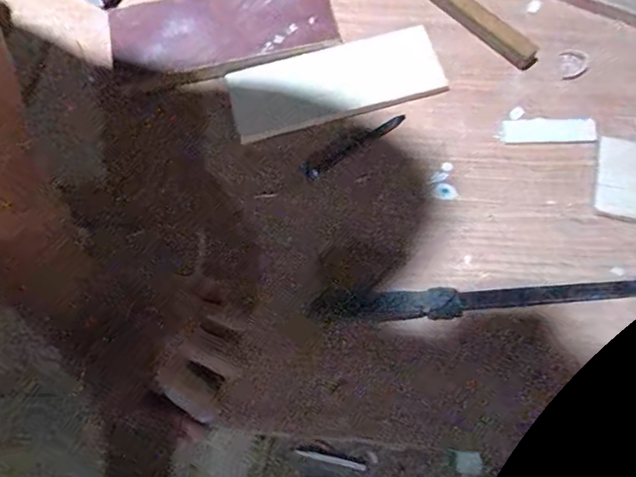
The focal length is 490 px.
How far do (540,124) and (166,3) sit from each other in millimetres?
374

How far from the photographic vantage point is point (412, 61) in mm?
449

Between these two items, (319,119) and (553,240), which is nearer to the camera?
(553,240)

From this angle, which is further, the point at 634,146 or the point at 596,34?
the point at 596,34

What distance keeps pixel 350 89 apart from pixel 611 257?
25.8 centimetres

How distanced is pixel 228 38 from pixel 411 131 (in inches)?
7.59

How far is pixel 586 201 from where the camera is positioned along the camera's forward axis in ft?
1.32

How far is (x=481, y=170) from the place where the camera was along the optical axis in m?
0.42

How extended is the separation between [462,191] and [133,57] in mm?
329

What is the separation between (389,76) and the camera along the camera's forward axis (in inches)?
17.60

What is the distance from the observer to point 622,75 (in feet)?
1.45

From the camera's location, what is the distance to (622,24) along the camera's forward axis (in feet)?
1.51

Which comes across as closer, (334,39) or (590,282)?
(590,282)

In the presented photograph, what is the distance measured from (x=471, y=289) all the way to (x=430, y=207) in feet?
0.26

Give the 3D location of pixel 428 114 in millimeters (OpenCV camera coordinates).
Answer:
(99, -111, 437)

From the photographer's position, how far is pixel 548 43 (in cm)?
47.3

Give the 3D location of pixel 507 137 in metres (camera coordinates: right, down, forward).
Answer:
(0.166, -0.089, 0.429)

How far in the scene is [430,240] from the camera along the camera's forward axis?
406mm

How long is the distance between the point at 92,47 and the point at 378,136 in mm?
292

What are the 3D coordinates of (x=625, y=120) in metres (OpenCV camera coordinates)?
(0.270, -0.103, 0.428)

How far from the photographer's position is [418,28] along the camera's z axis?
464 millimetres
